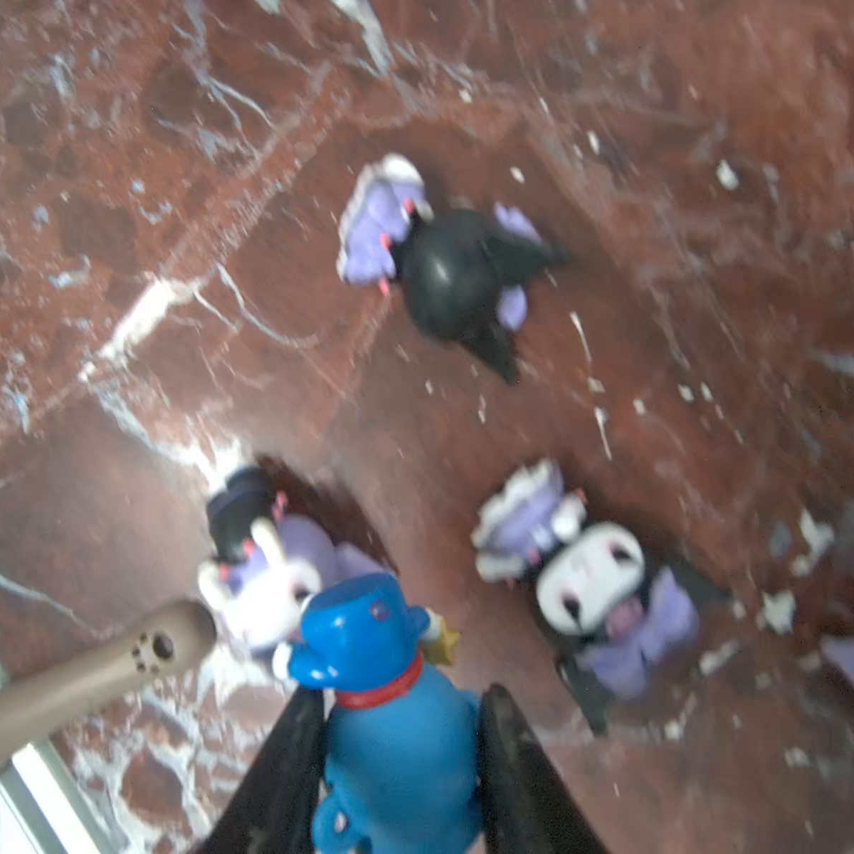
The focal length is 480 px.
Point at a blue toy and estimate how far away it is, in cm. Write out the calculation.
Position in the image: (401, 721)
Edge pixels: (327, 733), (477, 701)
Span in pixels = sqrt((477 - 327)**2 + (733 - 701)**2) = 153 px
Physical span ~ 2.8 cm
Depth = focal length * physical span / span in pixels = 480 * 2.8 / 153 = 8.8 cm
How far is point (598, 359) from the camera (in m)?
0.15
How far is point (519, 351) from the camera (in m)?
0.16
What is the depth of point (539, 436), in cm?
15.5
